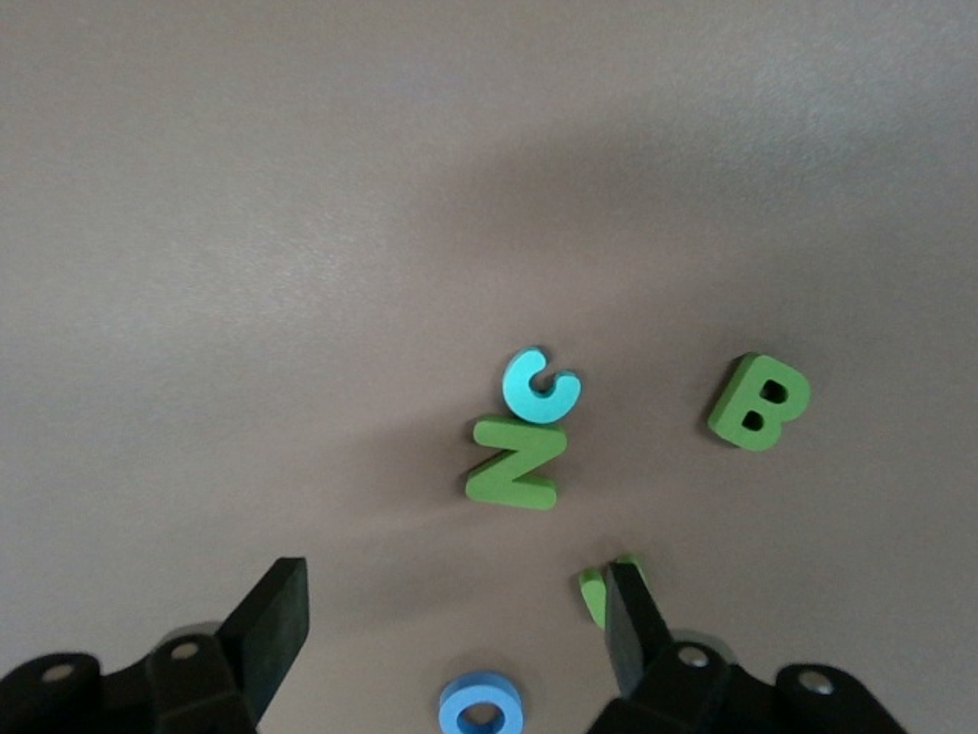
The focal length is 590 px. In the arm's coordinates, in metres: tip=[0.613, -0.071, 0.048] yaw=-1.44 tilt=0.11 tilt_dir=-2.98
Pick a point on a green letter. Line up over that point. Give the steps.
Green letter: at (500, 480)
Spot straight below the gripper: (464, 515)
Error right in the image ~ 0.013 m
Error up in the image ~ 0.016 m
Image right, in the arm's axes = (cos(yaw), sin(yaw)) = (cos(-1.44), sin(-1.44)) = (0.130, -0.991)
Image up, in the arm's axes = (-sin(yaw), cos(yaw)) = (0.991, 0.130)
Move = error right * image right + error up * image up = 0.013 * (0.130, -0.991) + 0.016 * (0.991, 0.130) = (0.018, -0.011) m
Target = tip + move = (0.613, -0.071) + (0.018, -0.011) = (0.631, -0.082) m
Length of the move = sqrt(0.018**2 + (-0.011)**2) = 0.021 m
Lined up to begin with (within 0.02 m)? 0.021 >= 0.02, so no
